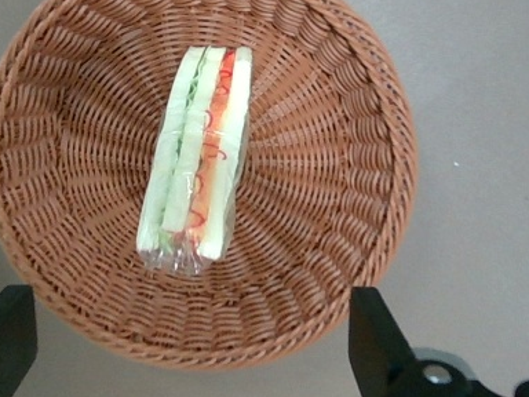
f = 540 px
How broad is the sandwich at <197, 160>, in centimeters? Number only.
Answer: 5.2
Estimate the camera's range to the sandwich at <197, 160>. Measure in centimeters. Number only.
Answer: 31.1
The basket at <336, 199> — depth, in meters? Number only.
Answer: 0.399
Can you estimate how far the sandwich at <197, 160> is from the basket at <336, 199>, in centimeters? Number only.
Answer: 13.6
